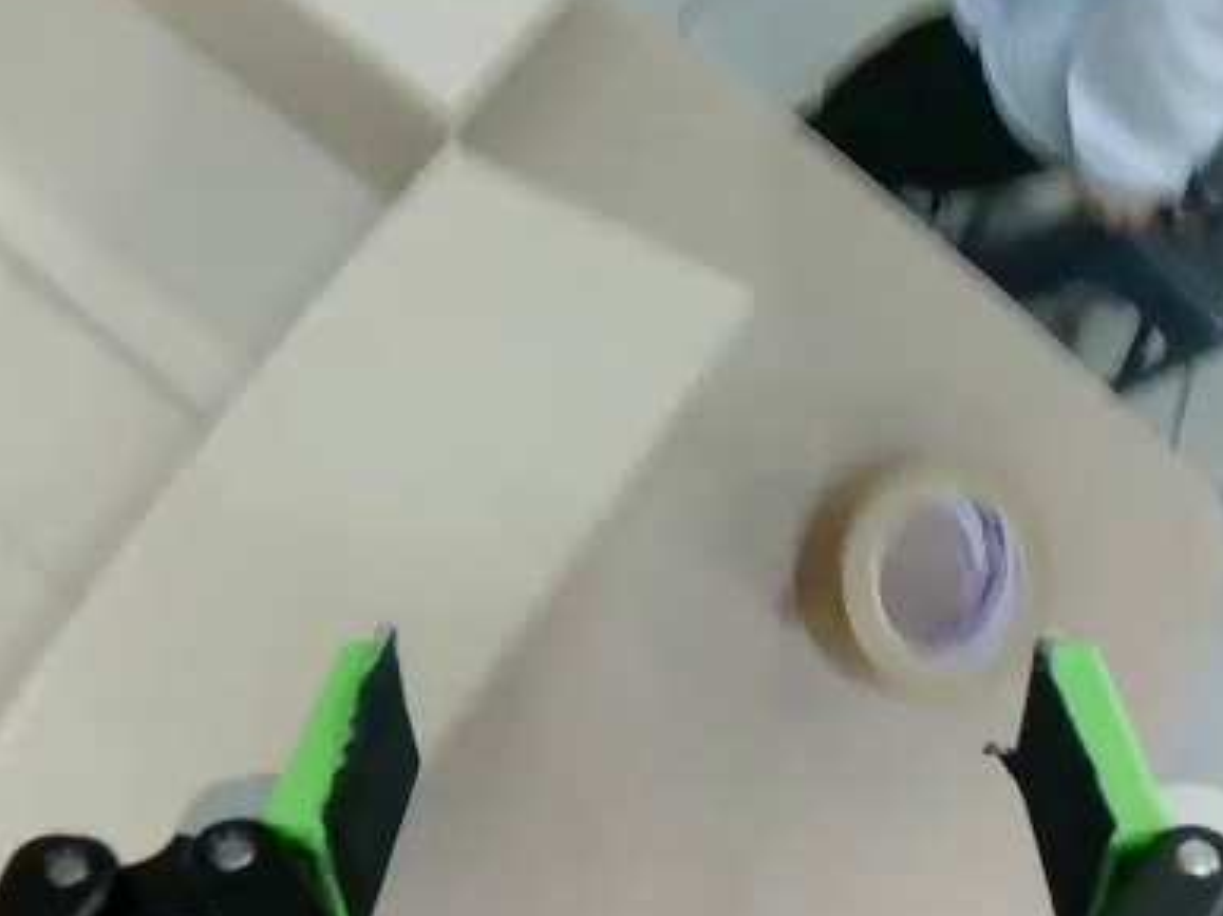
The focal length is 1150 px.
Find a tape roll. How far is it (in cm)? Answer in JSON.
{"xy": [923, 584], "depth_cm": 51.1}
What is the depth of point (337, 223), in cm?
48.0
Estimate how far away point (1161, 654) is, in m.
0.54
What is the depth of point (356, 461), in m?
0.38
